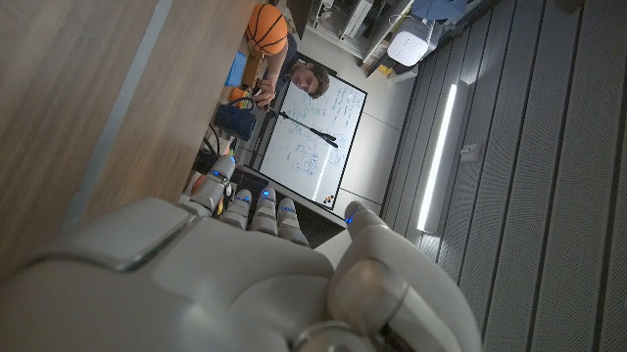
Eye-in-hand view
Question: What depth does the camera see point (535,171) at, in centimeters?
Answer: 122.1 centimeters

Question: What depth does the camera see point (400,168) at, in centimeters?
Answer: 238.7 centimeters

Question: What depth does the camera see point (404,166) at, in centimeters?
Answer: 233.8 centimeters

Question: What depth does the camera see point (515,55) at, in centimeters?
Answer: 153.9 centimeters

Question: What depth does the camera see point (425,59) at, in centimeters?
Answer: 257.9 centimeters

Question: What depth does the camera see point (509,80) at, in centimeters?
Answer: 151.9 centimeters

